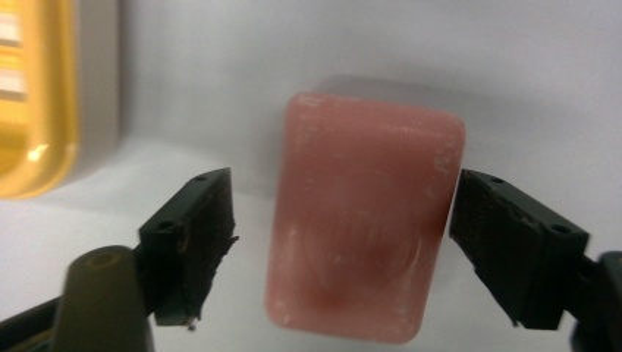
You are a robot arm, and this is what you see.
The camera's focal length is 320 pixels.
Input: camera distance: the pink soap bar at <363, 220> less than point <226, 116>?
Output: yes
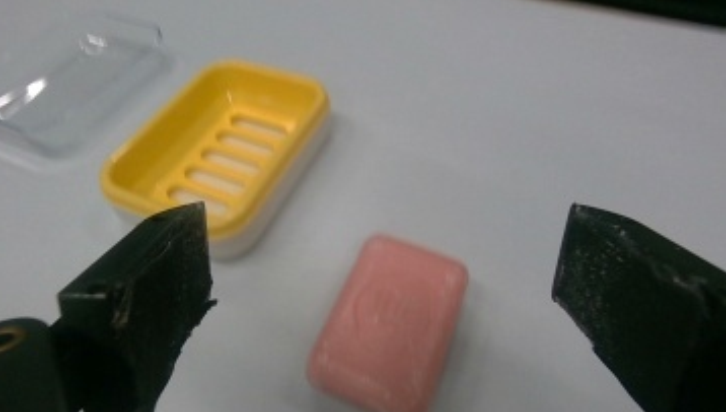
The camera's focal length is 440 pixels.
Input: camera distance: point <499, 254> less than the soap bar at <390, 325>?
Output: no
